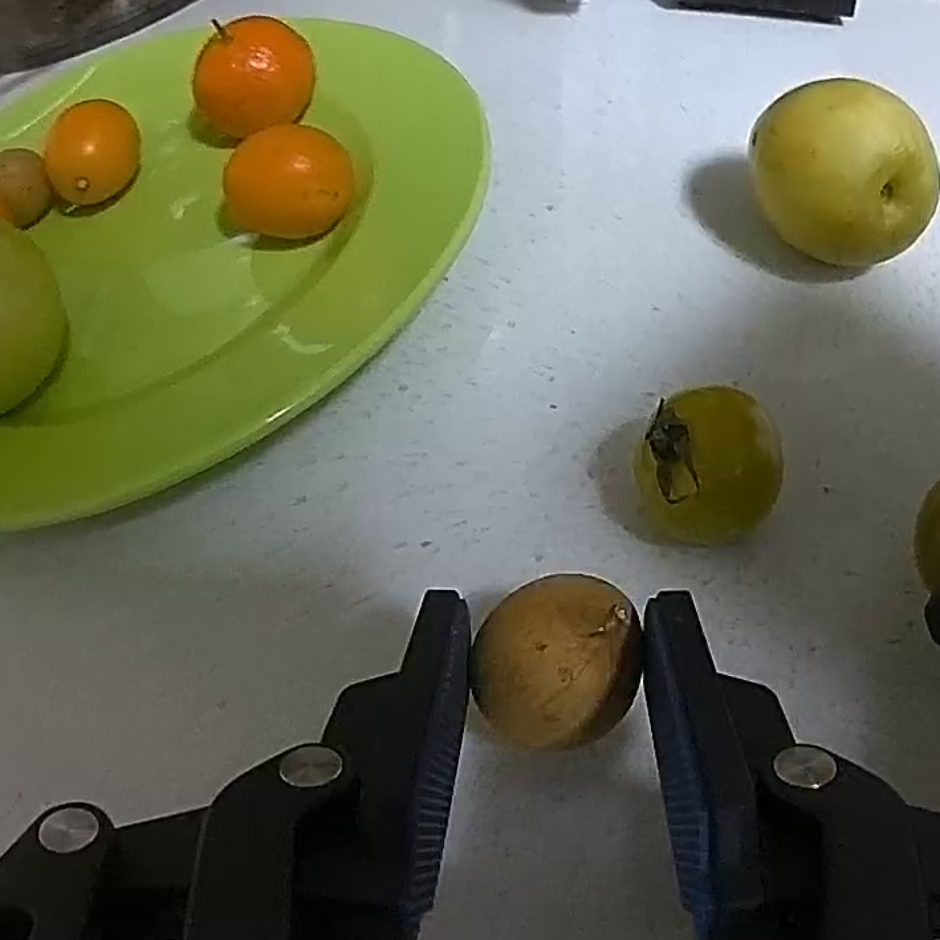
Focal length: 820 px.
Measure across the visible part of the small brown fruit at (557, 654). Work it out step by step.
True span ≈ 2.6 cm
Edges: (557, 574), (557, 751)
Span in pixels = 751 − 574 = 177 px
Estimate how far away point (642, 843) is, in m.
0.122
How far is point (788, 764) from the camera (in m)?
0.079
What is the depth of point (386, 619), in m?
0.149
